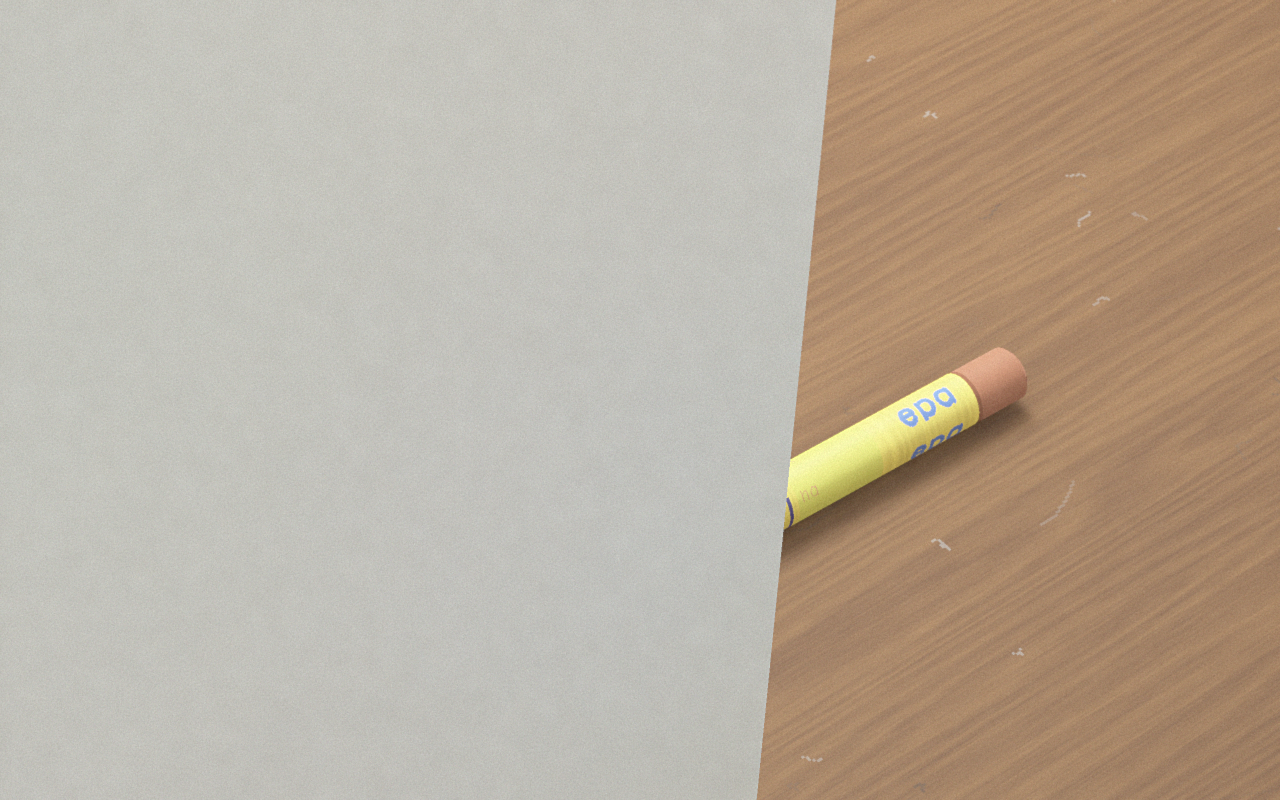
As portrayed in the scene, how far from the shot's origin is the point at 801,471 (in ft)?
2.519

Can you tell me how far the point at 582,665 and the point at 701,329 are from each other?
0.168 ft

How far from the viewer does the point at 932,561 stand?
76.8 centimetres

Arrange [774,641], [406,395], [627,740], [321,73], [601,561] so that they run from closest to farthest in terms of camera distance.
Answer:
[321,73] → [406,395] → [601,561] → [627,740] → [774,641]

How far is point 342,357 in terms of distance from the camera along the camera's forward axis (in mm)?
430

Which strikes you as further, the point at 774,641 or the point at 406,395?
the point at 774,641

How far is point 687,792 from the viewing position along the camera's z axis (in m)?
0.568

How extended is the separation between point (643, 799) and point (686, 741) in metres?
0.010

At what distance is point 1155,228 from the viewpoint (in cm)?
83.9

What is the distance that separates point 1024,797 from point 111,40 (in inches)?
15.52

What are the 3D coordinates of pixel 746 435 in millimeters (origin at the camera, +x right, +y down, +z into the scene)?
(14, 5, 524)

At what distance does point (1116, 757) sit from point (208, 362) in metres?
0.360

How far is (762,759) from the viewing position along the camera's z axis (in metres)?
0.731

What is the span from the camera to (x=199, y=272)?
39.9 cm

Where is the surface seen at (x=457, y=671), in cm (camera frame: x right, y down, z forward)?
(-2.3, 3.4, 49.0)

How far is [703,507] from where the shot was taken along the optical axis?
52.4 centimetres

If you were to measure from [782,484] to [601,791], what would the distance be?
0.162 ft

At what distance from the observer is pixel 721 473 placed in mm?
523

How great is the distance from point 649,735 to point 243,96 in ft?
0.591

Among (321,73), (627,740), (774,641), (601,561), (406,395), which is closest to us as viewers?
(321,73)

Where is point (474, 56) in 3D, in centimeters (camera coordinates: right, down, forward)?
(-1.8, -3.7, 42.0)

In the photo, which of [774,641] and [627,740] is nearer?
[627,740]
